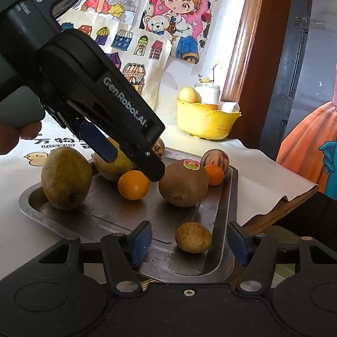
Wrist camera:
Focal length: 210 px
Operator: Next, the distance between the small brown fruit located at x=193, y=237 and the spot at pixel x=259, y=133.
Robot: It's about 78.6 cm.
Operator: Not the pixel distance, the real one: how far is the spot at pixel x=242, y=214 from the spot at pixel x=96, y=205?
Robot: Best guess: 17.1 cm.
Operator: From the camera, how far is the small brown fruit located at x=193, y=237?
Robot: Close to 15.8 cm.
Operator: How far is the spot at pixel x=255, y=62 to the spot at pixel x=218, y=154?
Robot: ~52.3 cm
Operator: distance from camera to the spot at pixel x=113, y=193?
Robot: Close to 24.1 cm.
Operator: From the camera's point of view, is the spot at pixel x=259, y=133 or the spot at pixel x=96, y=205 farther away?
Robot: the spot at pixel x=259, y=133
Operator: From the camera's point of view, which is nearer: the spot at pixel x=255, y=62 or the spot at pixel x=218, y=154?
Robot: The spot at pixel x=218, y=154, I think.
